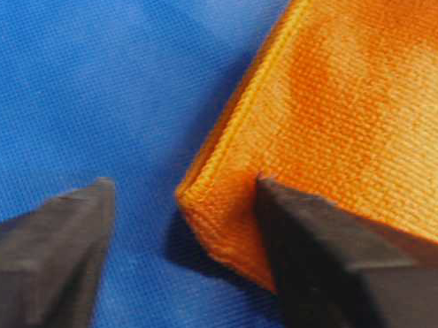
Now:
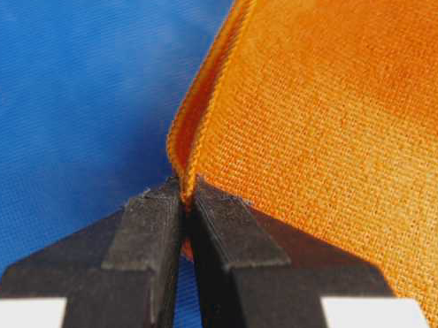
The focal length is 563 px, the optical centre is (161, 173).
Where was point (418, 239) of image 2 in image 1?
hidden
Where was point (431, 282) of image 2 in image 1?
hidden
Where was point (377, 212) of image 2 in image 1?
hidden
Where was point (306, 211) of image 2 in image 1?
hidden
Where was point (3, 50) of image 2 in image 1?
out of view
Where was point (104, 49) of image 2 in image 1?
[64, 29]
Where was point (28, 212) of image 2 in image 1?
out of view
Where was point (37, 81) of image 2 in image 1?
out of view
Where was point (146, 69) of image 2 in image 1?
[110, 53]
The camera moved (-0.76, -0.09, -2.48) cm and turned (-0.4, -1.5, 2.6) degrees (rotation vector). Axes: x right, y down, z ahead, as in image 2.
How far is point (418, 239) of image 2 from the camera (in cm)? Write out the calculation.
Match in image 1: hidden, so can't triangulate
Estimated depth ≈ 17.3 cm
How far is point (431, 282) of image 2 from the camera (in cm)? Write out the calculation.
Match in image 1: hidden, so can't triangulate
Estimated depth ≈ 16.9 cm
